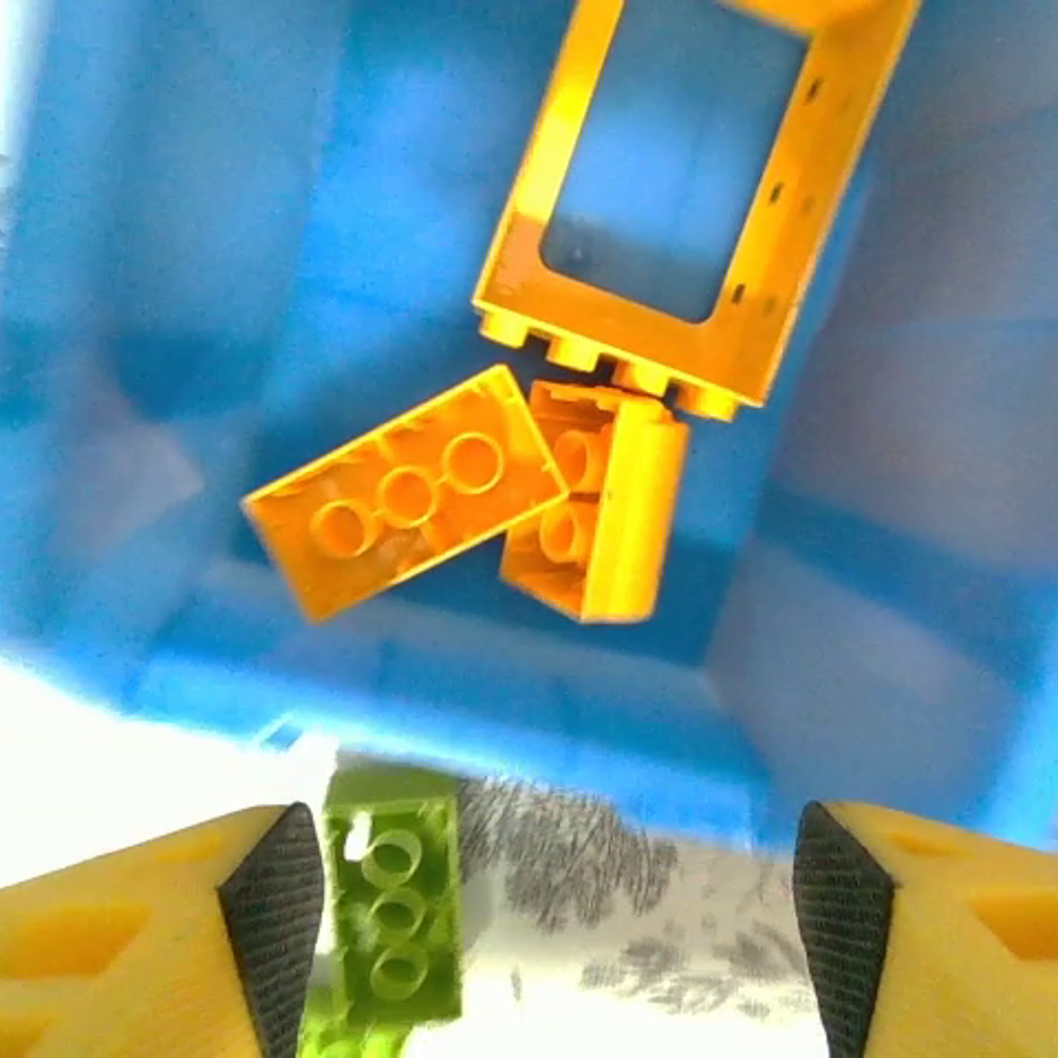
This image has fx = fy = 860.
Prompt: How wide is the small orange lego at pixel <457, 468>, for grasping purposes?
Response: around 31 mm

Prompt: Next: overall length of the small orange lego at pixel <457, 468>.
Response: around 64 mm

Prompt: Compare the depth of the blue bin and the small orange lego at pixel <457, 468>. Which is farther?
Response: the small orange lego

